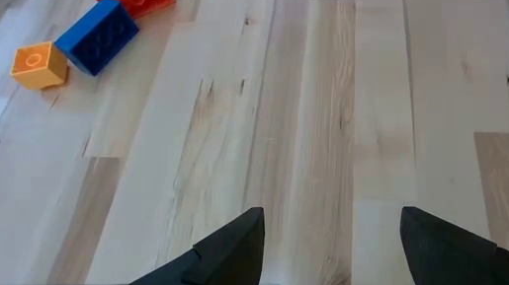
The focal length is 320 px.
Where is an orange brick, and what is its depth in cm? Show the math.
Location: (39, 67)
Endpoints: (34, 44), (43, 87)
Size in pixels = √((43 - 34)² + (87 - 44)²) = 44 px
Real size ≈ 3.7 cm
Distance = focal length · real size / size in pixels = 320 · 3.7 / 44 = 26.9 cm
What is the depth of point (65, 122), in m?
0.268
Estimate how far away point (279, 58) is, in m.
0.279
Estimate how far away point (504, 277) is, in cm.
6.0
